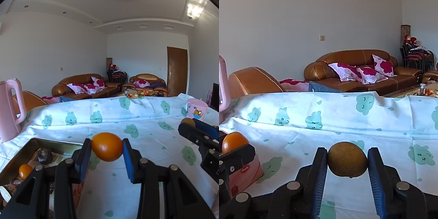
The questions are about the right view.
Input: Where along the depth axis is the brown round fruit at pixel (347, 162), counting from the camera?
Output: The depth is 0.11 meters.
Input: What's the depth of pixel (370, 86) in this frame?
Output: About 2.27 meters from the camera.
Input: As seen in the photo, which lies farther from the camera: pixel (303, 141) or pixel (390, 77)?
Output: Pixel (390, 77) is farther.
